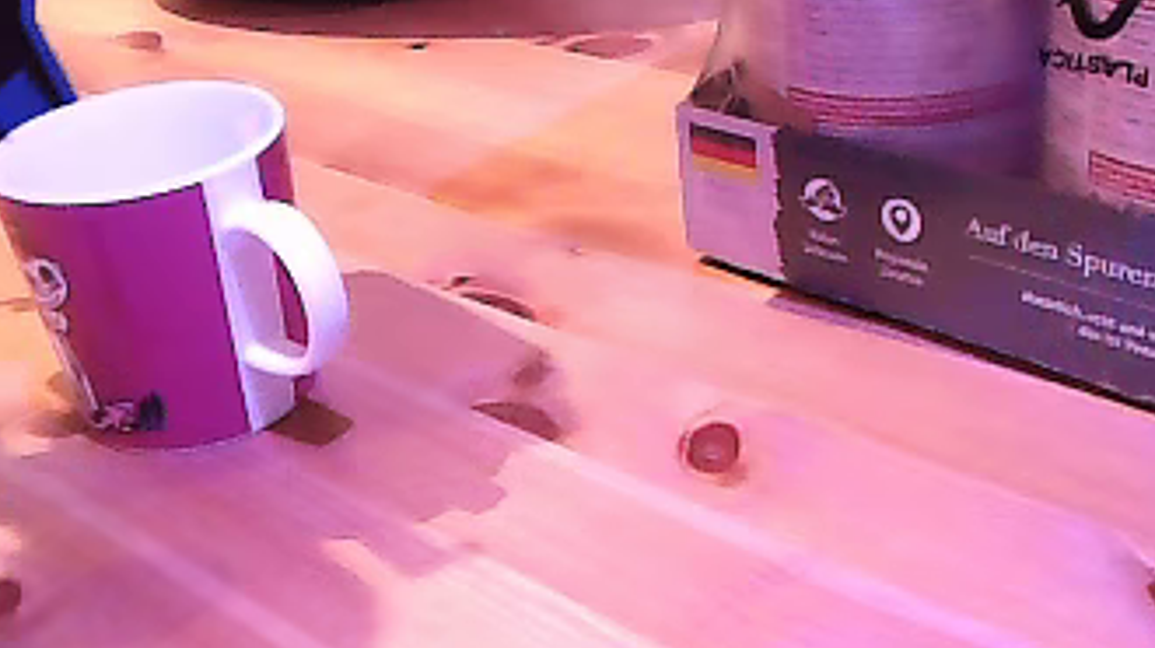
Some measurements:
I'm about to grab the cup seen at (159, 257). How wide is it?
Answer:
It's about 8.2 centimetres across.
